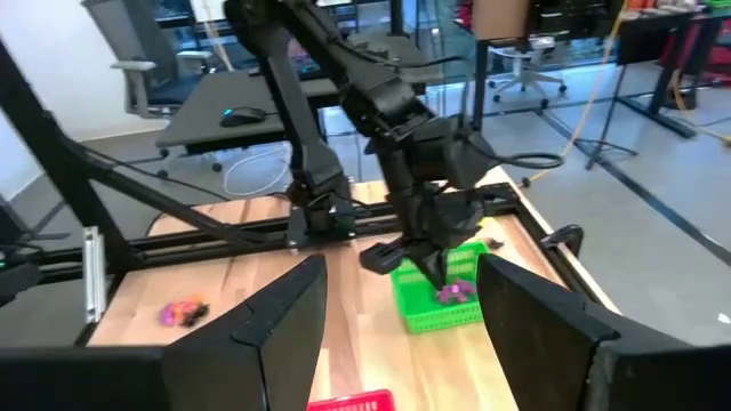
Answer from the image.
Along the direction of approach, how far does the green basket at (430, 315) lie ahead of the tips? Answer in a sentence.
The forward distance from the fingertips along the gripper's pointing direction to the green basket at (430, 315) is 31.6 centimetres.

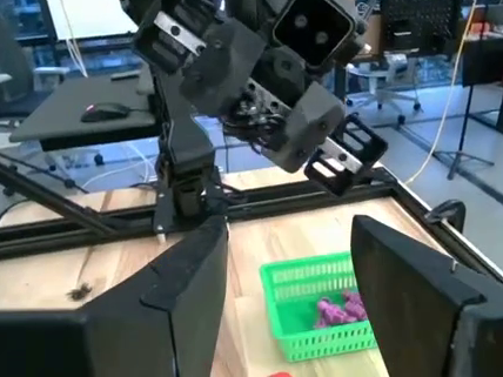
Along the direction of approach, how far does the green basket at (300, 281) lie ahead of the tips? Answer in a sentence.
The forward distance from the fingertips along the gripper's pointing direction to the green basket at (300, 281) is 30.5 centimetres.

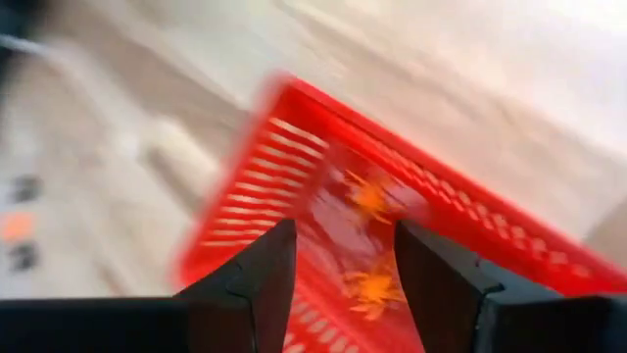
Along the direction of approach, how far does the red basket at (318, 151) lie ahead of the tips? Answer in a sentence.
The forward distance from the fingertips along the gripper's pointing direction to the red basket at (318, 151) is 7.6 centimetres.

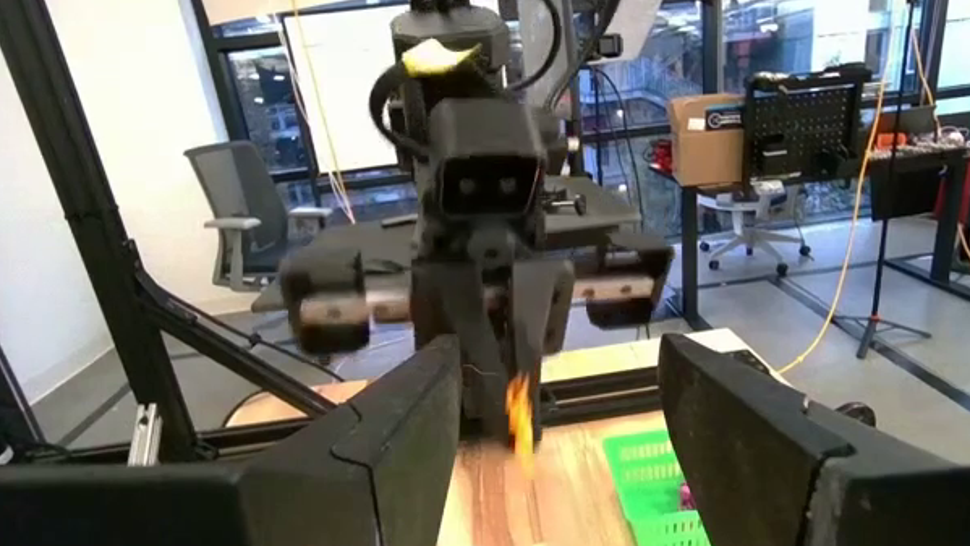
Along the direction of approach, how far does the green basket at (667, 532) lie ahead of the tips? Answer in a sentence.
The forward distance from the fingertips along the gripper's pointing direction to the green basket at (667, 532) is 24.6 centimetres.

